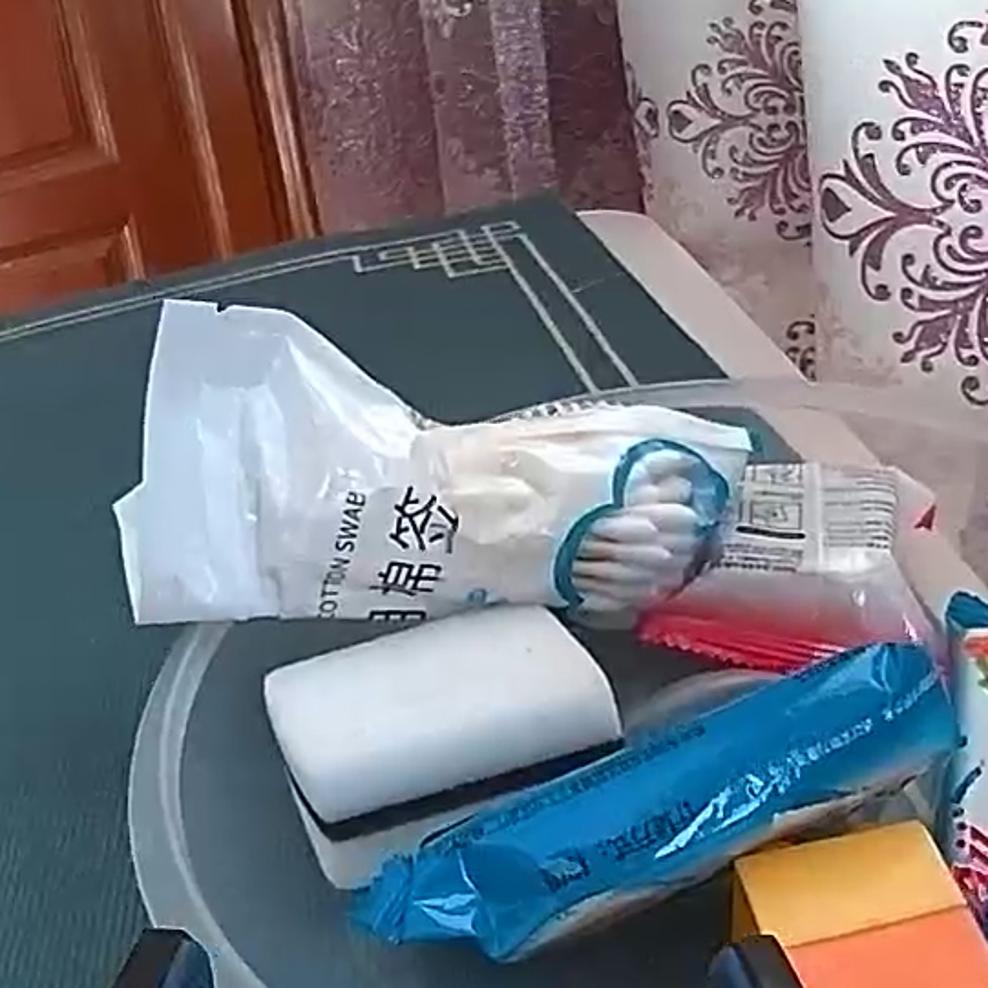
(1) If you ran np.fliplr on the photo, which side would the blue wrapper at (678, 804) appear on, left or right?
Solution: Left
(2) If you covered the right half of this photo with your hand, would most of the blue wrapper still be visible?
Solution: No
